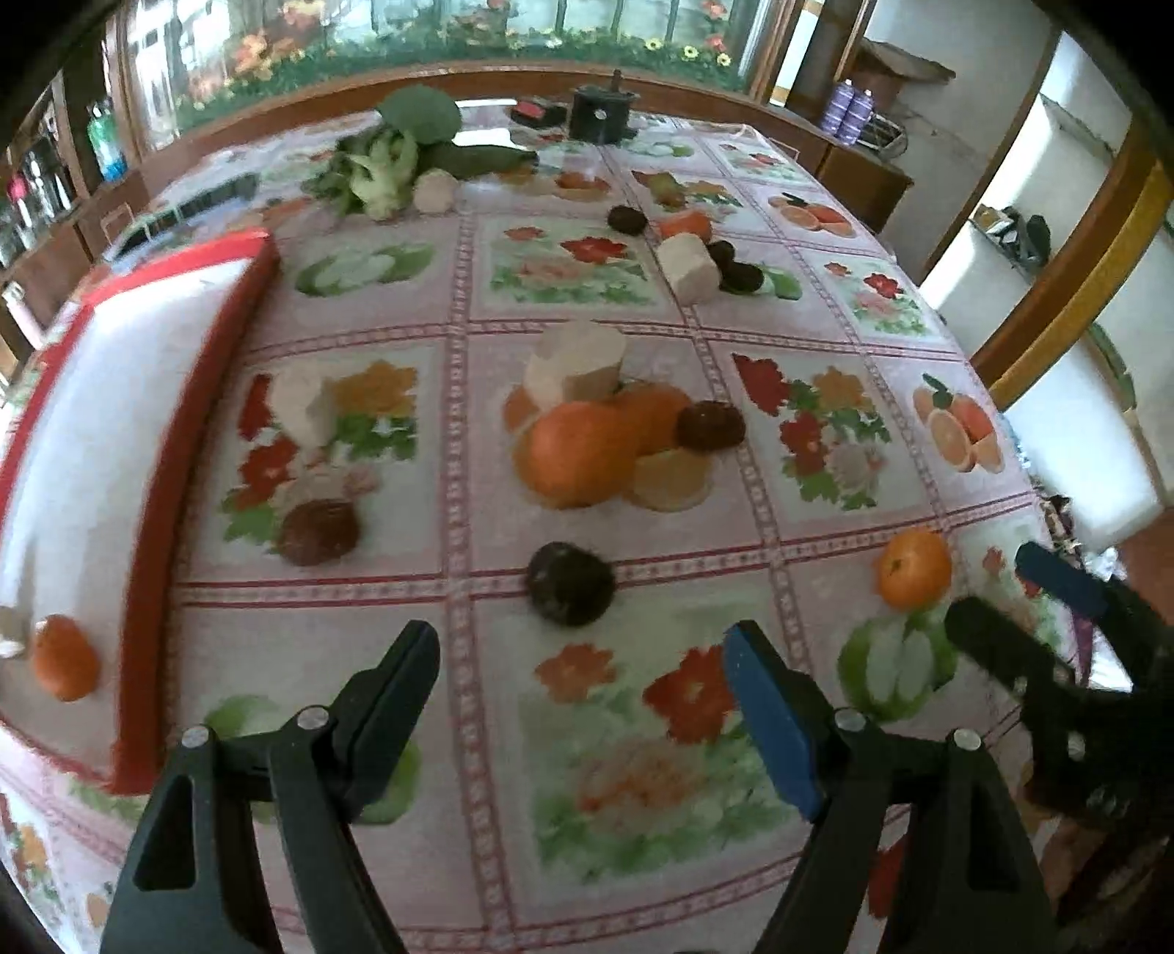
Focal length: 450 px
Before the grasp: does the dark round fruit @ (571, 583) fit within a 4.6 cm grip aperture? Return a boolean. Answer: true
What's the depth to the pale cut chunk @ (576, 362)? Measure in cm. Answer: 15.8 cm
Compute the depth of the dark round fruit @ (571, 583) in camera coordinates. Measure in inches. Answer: 5.2 in
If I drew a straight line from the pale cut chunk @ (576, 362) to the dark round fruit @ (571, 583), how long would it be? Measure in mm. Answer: 80 mm
